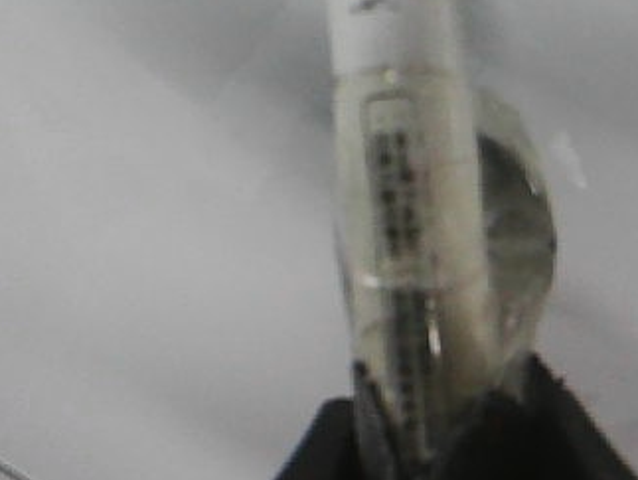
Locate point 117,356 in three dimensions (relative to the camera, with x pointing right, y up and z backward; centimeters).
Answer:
(-5.1, -3.0, -26.1)

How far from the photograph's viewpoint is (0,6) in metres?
0.195

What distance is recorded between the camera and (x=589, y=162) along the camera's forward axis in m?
0.145

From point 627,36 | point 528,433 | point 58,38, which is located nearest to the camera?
point 528,433

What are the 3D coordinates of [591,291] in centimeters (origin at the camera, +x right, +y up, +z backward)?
(4.6, -0.9, -16.2)

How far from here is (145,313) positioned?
24.1 cm

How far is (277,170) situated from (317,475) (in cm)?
9.4

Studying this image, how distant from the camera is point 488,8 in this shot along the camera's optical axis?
0.453 feet

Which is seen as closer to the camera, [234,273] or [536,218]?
[536,218]

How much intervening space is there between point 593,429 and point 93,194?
14.5 cm

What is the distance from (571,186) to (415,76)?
0.053m

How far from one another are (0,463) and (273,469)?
0.128 meters

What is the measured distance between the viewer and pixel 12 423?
32.1 centimetres

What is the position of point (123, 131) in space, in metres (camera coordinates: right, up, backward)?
(-0.039, 0.022, -0.200)

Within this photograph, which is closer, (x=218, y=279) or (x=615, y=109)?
(x=615, y=109)

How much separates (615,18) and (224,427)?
164mm

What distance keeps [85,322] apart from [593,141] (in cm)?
15.7

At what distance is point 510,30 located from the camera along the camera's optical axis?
0.138 meters

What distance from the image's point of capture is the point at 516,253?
12.1 cm

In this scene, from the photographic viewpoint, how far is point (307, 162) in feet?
0.585

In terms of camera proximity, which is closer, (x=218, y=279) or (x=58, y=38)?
(x=58, y=38)

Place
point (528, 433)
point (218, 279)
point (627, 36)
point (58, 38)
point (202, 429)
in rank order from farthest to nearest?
point (202, 429)
point (218, 279)
point (58, 38)
point (627, 36)
point (528, 433)

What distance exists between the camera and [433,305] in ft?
0.353
